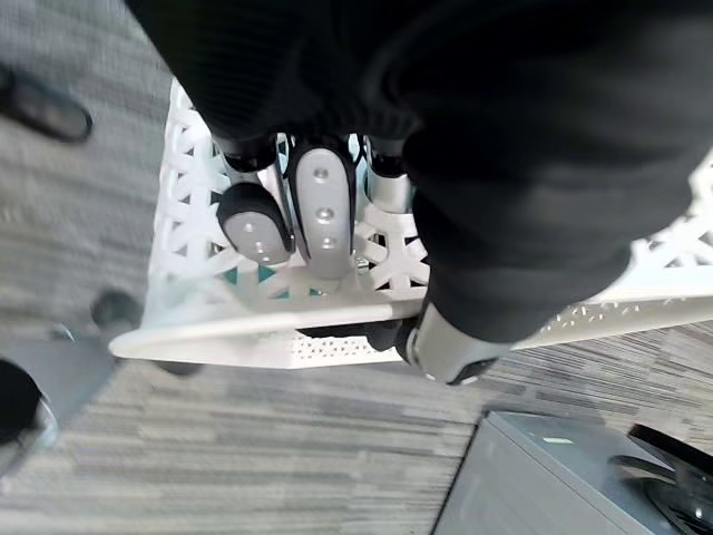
[request] How far does point (472, 329) lie from the point of view of this shot? Report lengths in centimetres. Roughly is fine.
[reply] 8 cm.
[request] what is distance of point (394, 198) to the camera
Report lengths in centimetres. Roughly is fine.
[reply] 14 cm.
[request] Let me check the distance from point (553, 283) to point (98, 480). Report lengths in centimetres. Roughly is fine.
[reply] 90 cm.
[request] Give me the depth of point (64, 505). Report lengths in centimetres. Roughly is fine.
[reply] 67 cm.
[request] how much behind point (231, 147) is point (98, 480)
Report lengths in centimetres. Roughly is fine.
[reply] 58 cm.
[request] Depth to point (276, 436), please. Report lengths in centimetres. Roughly is fine.
[reply] 78 cm.
[request] need distance point (276, 436) to point (394, 198)
Report lengths in centimetres. Roughly is fine.
[reply] 77 cm.
[request] Report the depth value at point (553, 283). Report lengths in centimetres. Roughly is fine.
[reply] 6 cm.
